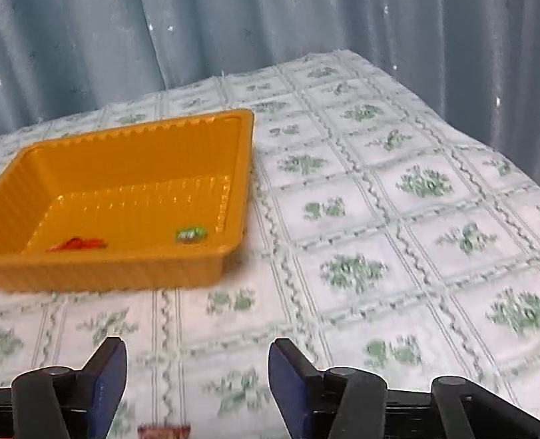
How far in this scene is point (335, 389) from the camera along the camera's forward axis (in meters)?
0.097

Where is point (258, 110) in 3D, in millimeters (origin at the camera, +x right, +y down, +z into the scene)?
(-15, -149, 674)

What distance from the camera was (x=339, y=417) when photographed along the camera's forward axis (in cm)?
7.9

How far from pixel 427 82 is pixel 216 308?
80.9 centimetres

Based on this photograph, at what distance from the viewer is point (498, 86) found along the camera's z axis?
2.992ft

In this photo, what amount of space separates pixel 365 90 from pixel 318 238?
1.036 feet

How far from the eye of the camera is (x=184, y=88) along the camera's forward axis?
2.641ft

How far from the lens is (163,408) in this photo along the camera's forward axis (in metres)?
0.306

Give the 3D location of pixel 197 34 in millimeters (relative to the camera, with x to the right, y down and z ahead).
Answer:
(-122, -329, 840)

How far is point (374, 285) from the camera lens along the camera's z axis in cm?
37.5

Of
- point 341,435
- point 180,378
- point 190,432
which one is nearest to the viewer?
point 341,435

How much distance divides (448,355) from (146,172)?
365 millimetres

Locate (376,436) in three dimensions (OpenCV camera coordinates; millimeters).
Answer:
(18, 34, 73)

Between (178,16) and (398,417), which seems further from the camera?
(178,16)

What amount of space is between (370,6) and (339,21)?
105mm

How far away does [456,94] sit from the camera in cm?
100.1

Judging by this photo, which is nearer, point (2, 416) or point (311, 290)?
point (2, 416)

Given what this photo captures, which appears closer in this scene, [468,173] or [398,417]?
[398,417]

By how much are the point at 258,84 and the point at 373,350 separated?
0.534 metres

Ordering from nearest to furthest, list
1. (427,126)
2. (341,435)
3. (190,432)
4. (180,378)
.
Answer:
(341,435)
(190,432)
(180,378)
(427,126)

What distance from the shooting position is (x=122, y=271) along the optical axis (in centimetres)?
37.9

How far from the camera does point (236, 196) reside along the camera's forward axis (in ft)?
1.267

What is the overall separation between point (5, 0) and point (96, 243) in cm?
57.4
